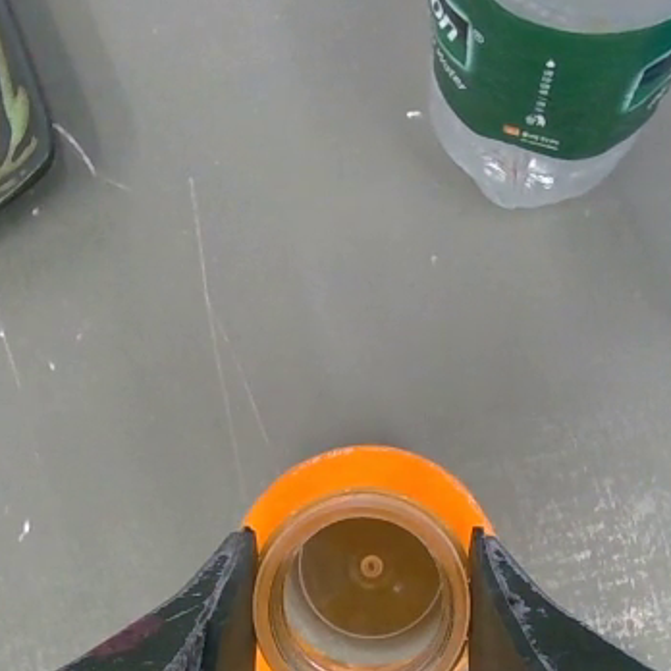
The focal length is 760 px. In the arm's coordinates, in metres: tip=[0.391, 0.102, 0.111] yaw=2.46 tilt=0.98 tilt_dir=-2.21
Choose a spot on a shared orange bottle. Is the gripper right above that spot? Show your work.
Shared orange bottle: at (363, 606)
Going straight down, the gripper lands at: (377, 550)
Offset right in the picture ≈ -0.003 m
Offset up in the picture ≈ -0.013 m
Picture right, in the arm's axes = (cos(yaw), sin(yaw)) = (cos(2.46), sin(2.46)) = (-0.777, 0.630)
Picture up, in the arm's axes = (-sin(yaw), cos(yaw)) = (-0.630, -0.777)
Move = offset right × picture right + offset up × picture up = -0.003 × (-0.777, 0.630) + (-0.013) × (-0.630, -0.777) = (0.011, 0.008) m
Target = tip + move = (0.391, 0.102) + (0.011, 0.008) = (0.402, 0.110) m
Length of the move = √(0.011² + 0.008²) = 0.014 m
Lined up (within 0.02 m)? 0.014 < 0.02, so yes
